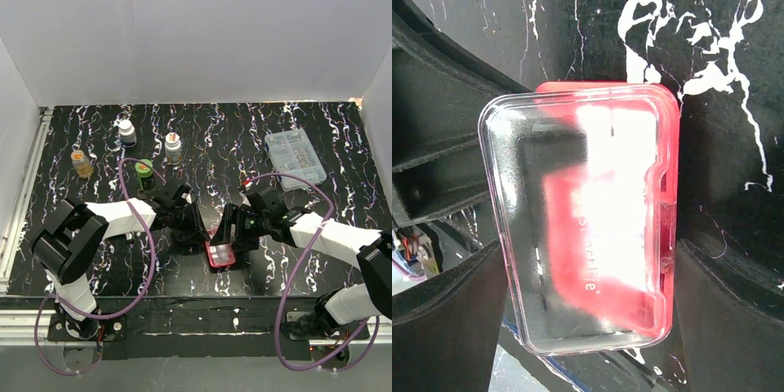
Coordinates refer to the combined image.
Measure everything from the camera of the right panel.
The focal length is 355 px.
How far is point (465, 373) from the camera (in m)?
0.091
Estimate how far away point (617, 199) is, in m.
0.125
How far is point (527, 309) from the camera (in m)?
0.142
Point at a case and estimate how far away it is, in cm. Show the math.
Pixel: (600, 188)
Edges: (495, 218), (675, 218)
Apparent size = 675 − 495 = 180 px
Physical size ≈ 6.6 cm
Distance = focal length × physical size / apparent size = 355 × 6.6 / 180 = 13.0 cm
